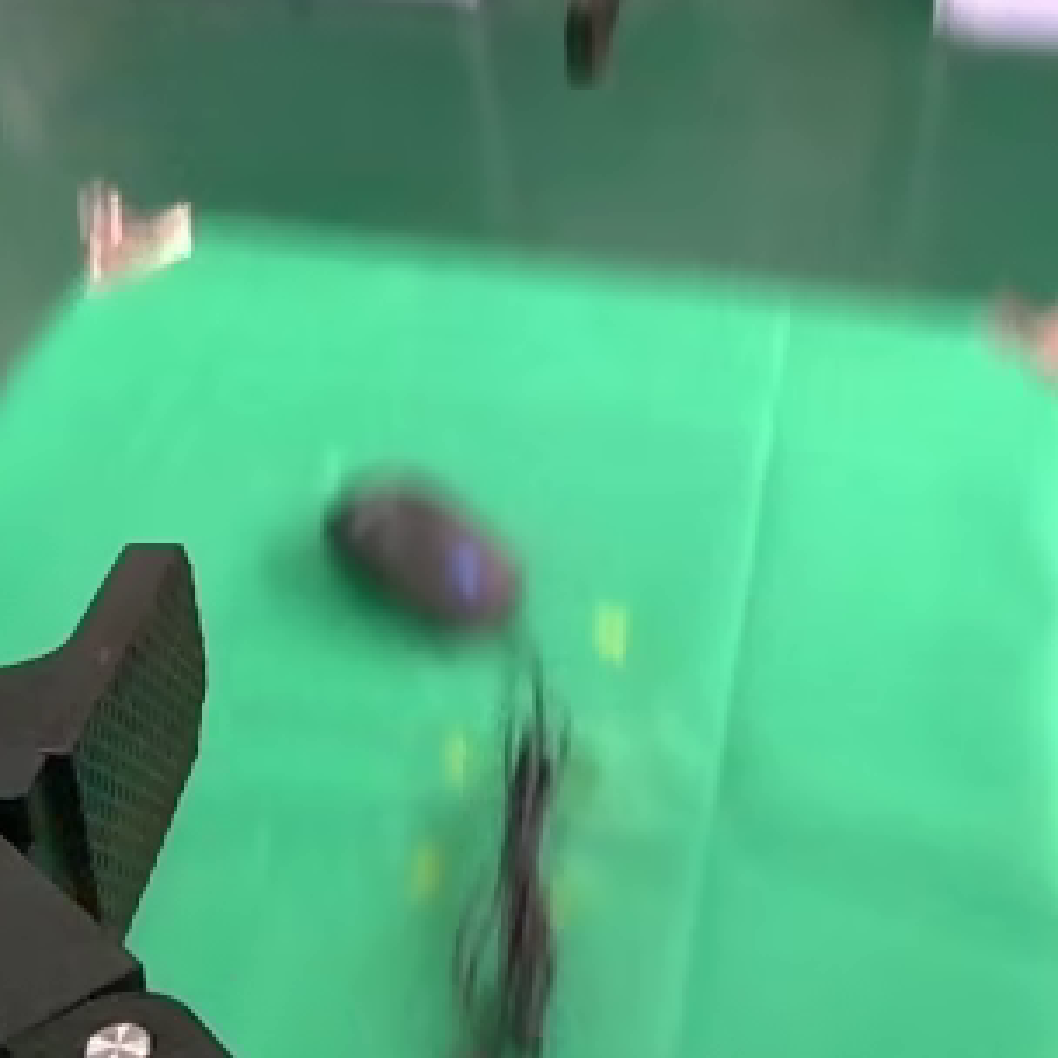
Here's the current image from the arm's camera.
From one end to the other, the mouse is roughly 4 inches.
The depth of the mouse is 27 inches.
